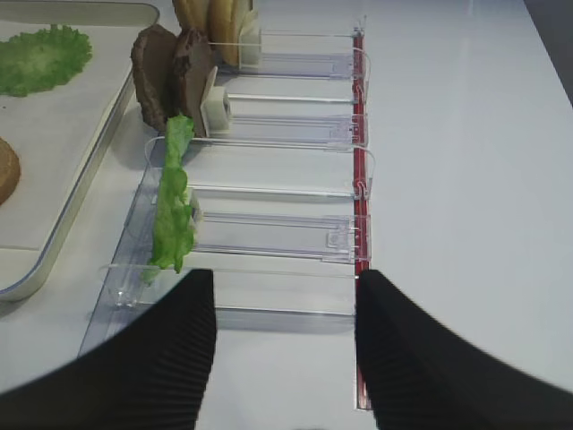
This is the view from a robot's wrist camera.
Going straight from the point at (400, 176) to the red strip at (361, 161) covers 3.5cm.
Looking through the camera, the lettuce at (172, 202) is about 27.0cm away.
The nearer to the camera, of the point at (432, 93) and the red strip at (361, 161), is the red strip at (361, 161).
The range from the camera to the point at (86, 37) is 47.0cm.
From where the picture was taken, the point at (115, 215) is about 34.6cm away.
